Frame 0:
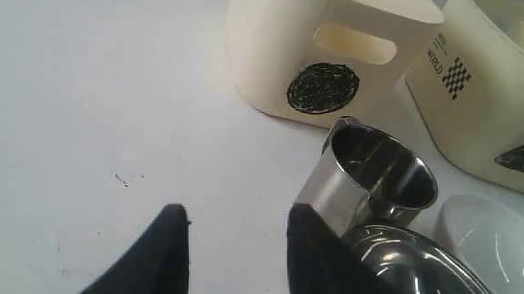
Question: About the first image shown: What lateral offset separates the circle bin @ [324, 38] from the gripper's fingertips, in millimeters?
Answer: Roughly 83 millimeters to the right for the circle bin @ [324, 38].

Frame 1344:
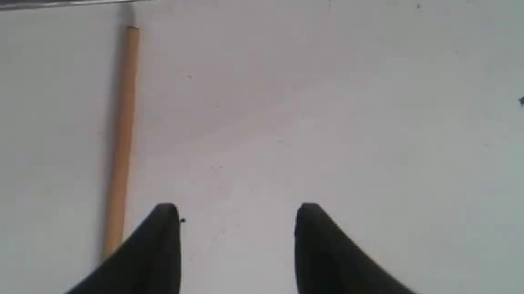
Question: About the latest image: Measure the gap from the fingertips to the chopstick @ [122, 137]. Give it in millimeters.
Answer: Roughly 73 millimeters.

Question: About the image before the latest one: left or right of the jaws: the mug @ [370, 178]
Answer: The answer is right.

